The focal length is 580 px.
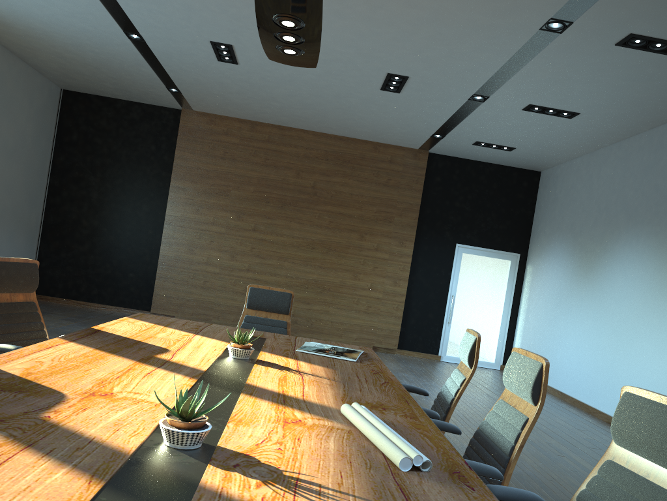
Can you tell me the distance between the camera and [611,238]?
25.6 ft

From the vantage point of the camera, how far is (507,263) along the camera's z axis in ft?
34.8

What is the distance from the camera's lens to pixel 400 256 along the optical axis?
10.4m

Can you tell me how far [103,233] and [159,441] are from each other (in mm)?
9330

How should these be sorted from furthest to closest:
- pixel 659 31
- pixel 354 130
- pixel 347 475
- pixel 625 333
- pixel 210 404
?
pixel 354 130
pixel 625 333
pixel 659 31
pixel 210 404
pixel 347 475

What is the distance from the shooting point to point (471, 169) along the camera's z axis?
1051cm

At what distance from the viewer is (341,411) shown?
224 cm

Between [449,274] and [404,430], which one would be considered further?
[449,274]

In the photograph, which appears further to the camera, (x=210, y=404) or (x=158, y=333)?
(x=158, y=333)

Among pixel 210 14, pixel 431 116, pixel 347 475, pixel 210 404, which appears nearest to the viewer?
pixel 347 475

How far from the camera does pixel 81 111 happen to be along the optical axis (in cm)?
1010

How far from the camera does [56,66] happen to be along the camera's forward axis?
8716mm

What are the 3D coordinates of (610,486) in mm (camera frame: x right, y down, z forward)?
(904, 681, 1883)

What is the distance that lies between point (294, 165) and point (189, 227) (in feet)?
7.01

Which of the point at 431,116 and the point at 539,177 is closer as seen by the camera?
the point at 431,116

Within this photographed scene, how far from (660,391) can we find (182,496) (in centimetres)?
638

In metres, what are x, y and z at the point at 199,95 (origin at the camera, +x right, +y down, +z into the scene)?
(-2.10, -2.85, 9.06)

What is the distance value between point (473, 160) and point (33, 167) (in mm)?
7578

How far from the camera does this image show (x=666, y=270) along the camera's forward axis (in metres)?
6.51

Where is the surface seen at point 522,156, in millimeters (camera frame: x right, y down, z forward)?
(3158, -2023, 9665)

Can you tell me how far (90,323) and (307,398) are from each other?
698 centimetres

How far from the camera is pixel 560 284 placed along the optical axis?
909 centimetres

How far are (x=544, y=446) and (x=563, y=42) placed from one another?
12.3 ft
